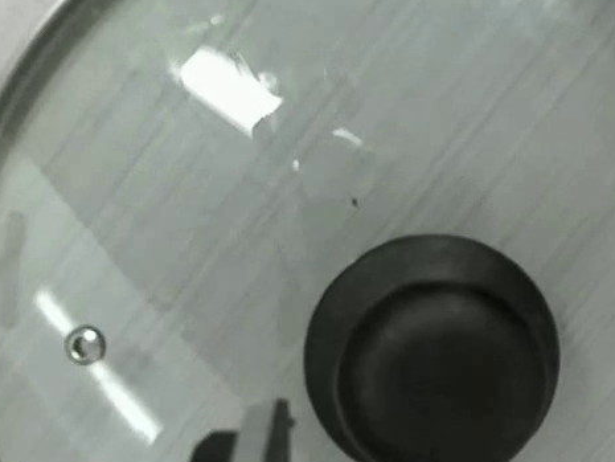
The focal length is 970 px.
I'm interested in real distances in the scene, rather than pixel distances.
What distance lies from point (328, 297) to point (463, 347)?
0.037 m

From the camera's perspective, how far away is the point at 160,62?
0.257 metres

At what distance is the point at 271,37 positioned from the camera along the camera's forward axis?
25.5cm

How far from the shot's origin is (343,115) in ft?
0.841

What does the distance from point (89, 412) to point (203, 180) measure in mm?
70

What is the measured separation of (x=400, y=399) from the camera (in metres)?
0.194

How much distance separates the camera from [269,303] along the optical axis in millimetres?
261

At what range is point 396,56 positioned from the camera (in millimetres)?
255

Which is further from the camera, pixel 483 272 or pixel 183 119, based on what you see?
pixel 183 119

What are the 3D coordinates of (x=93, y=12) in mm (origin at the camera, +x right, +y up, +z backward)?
(-54, 54, -256)

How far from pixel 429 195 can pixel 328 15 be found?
0.053 metres

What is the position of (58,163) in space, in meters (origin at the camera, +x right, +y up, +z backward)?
(-0.064, 0.017, -0.260)

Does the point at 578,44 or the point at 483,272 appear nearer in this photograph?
the point at 483,272

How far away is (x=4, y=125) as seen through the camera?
10.15 inches

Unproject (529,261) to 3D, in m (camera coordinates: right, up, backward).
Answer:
(0.060, -0.008, -0.257)

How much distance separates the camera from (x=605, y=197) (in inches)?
10.02

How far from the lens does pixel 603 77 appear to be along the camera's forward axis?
25.2cm

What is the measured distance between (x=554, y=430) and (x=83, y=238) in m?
0.137

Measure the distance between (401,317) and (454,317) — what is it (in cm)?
1.1

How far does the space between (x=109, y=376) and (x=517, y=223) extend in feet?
0.385
